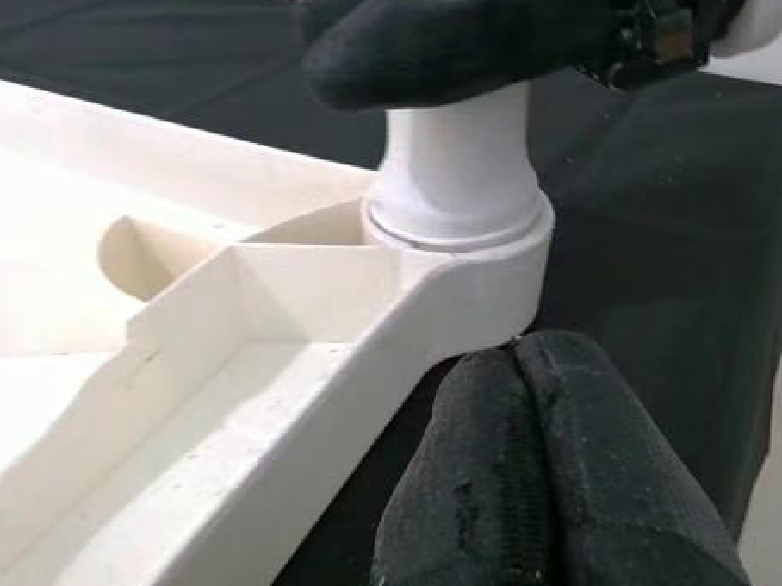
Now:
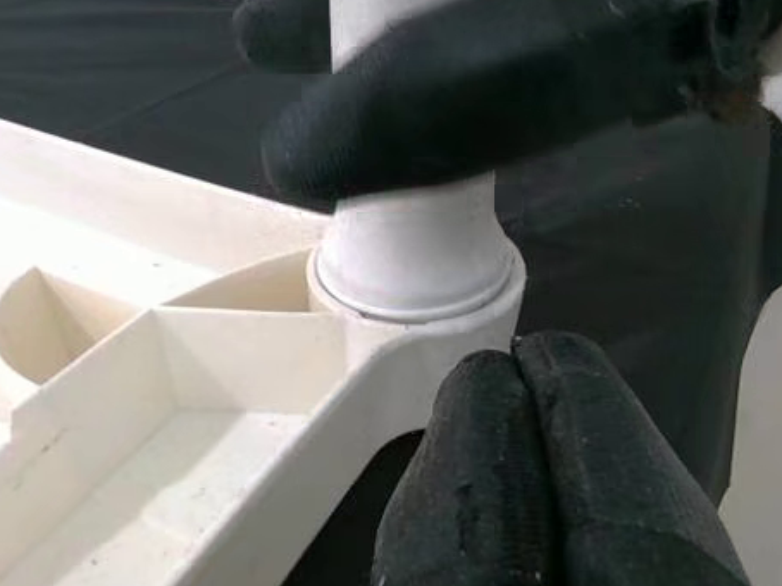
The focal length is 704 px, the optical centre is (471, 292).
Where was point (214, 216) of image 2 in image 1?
[275, 180]
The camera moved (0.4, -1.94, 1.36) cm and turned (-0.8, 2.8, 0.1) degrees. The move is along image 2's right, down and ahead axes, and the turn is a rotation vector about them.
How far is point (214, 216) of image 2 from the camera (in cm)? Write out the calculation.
Same point in image 1: (275, 180)
Lens distortion: small
Corrected for the turn = (275, 180) rotated by (0.8, -2.8, -0.1) degrees = (237, 169)
Shift in y = 169 - 216 = -47 px
Pixels from centre = 169 - 292 = -123 px
Depth = (focal length · move down - pixels from centre · move ahead) / shift = (704 · (-1.94) - (-123) · 1.36) / (-47) = (-1365.76 - (-167.28)) / (-47) = -1198.48 / (-47) = 25.5 cm
